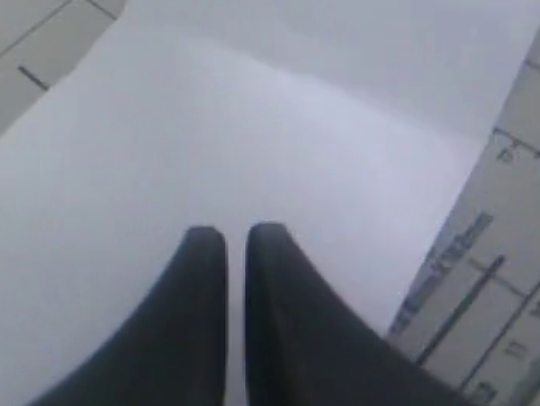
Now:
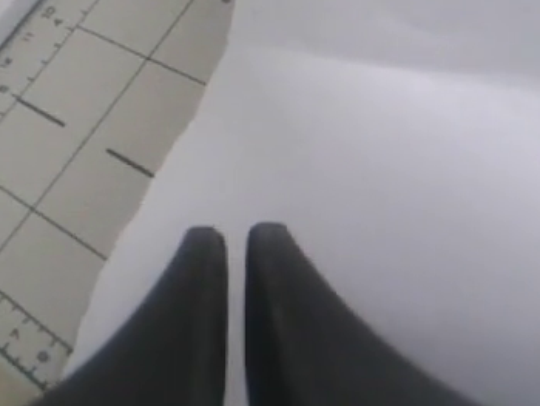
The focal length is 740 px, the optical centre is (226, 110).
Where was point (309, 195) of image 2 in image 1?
[200, 140]
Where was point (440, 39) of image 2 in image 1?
[350, 27]
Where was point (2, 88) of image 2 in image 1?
out of view
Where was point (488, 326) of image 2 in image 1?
[331, 277]
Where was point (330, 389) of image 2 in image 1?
on the gripper
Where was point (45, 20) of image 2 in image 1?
out of view
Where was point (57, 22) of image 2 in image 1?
out of view
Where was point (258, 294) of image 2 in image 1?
on the gripper
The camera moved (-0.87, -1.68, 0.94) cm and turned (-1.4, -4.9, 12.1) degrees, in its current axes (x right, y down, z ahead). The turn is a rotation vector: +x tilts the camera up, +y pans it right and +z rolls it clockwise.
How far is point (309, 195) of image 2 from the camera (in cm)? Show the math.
Same point in image 1: (200, 140)
Lens distortion: small
Without the rotation = (200, 140) rotated by (1.4, 4.9, -12.1) degrees = (268, 120)
Disparity in y = 120 - 195 = -75 px
Pixels from centre = 120 - 110 = 10 px
Depth = (focal length * move down - pixels from centre * move ahead) / disparity = (740 * (-1.68) - 10 * 0.94) / (-75) = (-1243.2 - 9.4) / (-75) = -1252.6 / (-75) = 16.7 cm
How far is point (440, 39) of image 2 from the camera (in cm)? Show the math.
Same point in image 1: (350, 27)
Lens distortion: small
Without the rotation = (350, 27) rotated by (1.4, 4.9, -12.1) degrees = (394, -24)
Disparity in y = -24 - 39 = -63 px
Pixels from centre = -24 - 110 = -134 px
Depth = (focal length * move down - pixels from centre * move ahead) / disparity = (740 * (-1.68) - (-134) * 0.94) / (-63) = (-1243.2 - (-125.96)) / (-63) = -1117.24 / (-63) = 17.7 cm
